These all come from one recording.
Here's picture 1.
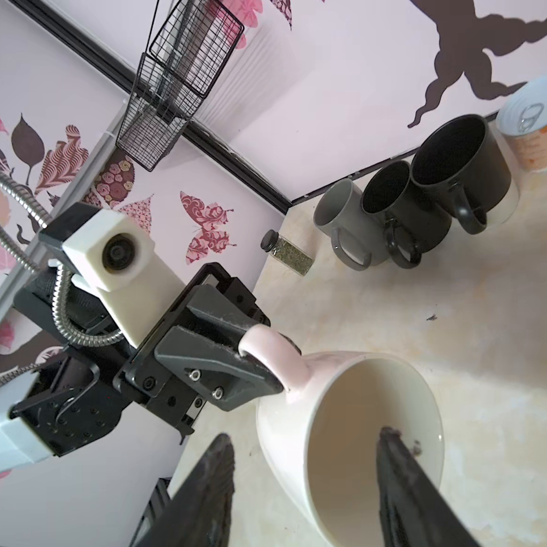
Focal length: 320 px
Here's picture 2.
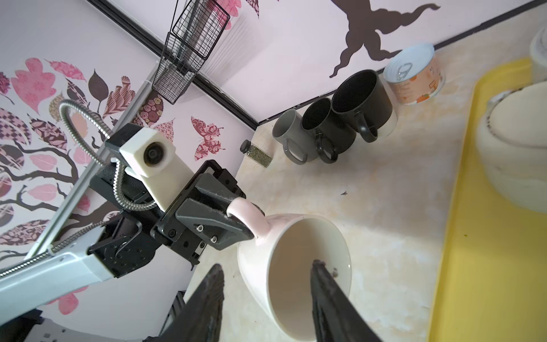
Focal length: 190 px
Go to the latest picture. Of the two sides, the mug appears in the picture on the right.
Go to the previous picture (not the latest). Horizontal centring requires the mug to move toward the left.
